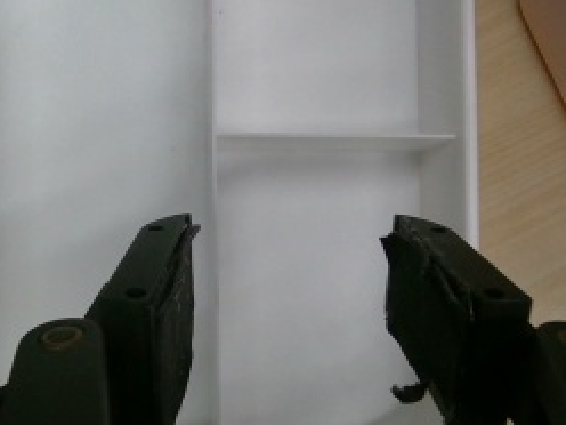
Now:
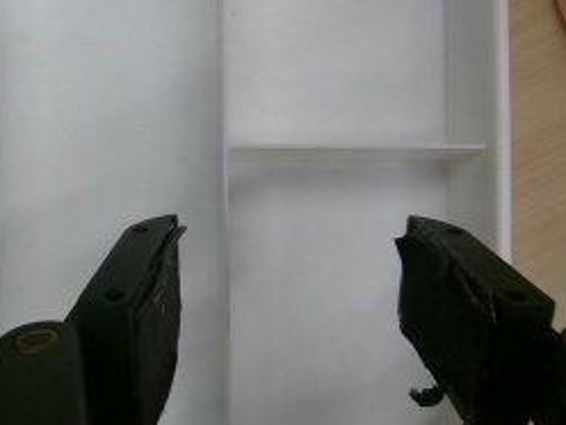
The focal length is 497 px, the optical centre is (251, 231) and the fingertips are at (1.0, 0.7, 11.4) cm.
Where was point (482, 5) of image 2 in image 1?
[451, 6]
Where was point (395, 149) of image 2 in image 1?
[373, 139]
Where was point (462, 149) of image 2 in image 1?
[433, 139]
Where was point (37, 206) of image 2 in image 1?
[33, 198]
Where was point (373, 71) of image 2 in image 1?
[351, 67]
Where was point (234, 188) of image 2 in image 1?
[222, 177]
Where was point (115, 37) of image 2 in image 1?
[108, 33]
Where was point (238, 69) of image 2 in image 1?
[225, 64]
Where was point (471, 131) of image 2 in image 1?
[442, 122]
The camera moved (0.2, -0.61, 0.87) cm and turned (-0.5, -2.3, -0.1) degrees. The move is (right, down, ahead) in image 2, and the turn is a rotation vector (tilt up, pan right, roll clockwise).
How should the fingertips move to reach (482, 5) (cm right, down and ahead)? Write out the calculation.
In image 1: (451, 6)
Lens distortion: small
Corrected for the turn = (451, 6) rotated by (0.5, 2.3, 0.1) degrees = (476, -3)
Disparity in y = -3 - 5 = -8 px, too small to triangulate
Estimated depth ≈ 14.8 cm
Right of the camera = (x - centre x) × depth / focal length = (482 - 251) × 14.8 / 497 = 6.9 cm
Down from the camera = (y - centre y) × depth / focal length = (5 - 231) × 14.8 / 497 = -6.7 cm
Offset = (right, down, depth) - fingertips = (6.9, -6.7, 14.8) - (1.0, 0.7, 11.4) = (5.9, -7.4, 3.4) cm
Between the fingers? no
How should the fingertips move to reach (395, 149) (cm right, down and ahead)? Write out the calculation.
In image 1: (373, 139)
Lens distortion: small
Corrected for the turn = (373, 139) rotated by (0.5, 2.3, 0.1) degrees = (395, 134)
Disparity in y = 134 - 149 = -15 px
Pixels from centre = 134 - 231 = -97 px
Depth = (focal length × move down - pixels from centre × move ahead) / disparity = (497 × (-0.61) - (-97) × 0.87) / (-15) = (-303.17 - (-84.39)) / (-15) = -218.78 / (-15) = 14.6 cm
Right of the camera = (x - centre x) × depth / focal length = (395 - 251) × 14.6 / 497 = 4.2 cm
Down from the camera = (y - centre y) × depth / focal length = (149 - 231) × 14.6 / 497 = -2.4 cm
Offset = (right, down, depth) - fingertips = (4.2, -2.4, 14.6) - (1.0, 0.7, 11.4) = (3.2, -3.1, 3.2) cm
Between the fingers? no
